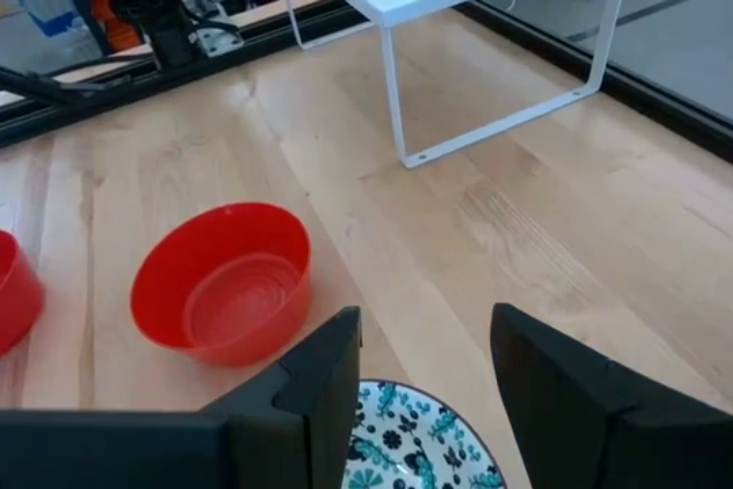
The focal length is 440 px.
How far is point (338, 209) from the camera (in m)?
0.367
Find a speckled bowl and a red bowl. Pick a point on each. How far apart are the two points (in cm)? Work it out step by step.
Speckled bowl: at (418, 450), depth ≈ 20.5 cm
Red bowl: at (221, 290), depth ≈ 32.3 cm
Offset across the image ≈ 14.9 cm
Depth offset = 32.3 − 20.5 = 11.8 cm
Distance = √(offset across the image² + depth offset²) = √(14.9² + 11.8²) = 19.0 cm
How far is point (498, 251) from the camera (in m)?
0.313
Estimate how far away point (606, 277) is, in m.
0.285
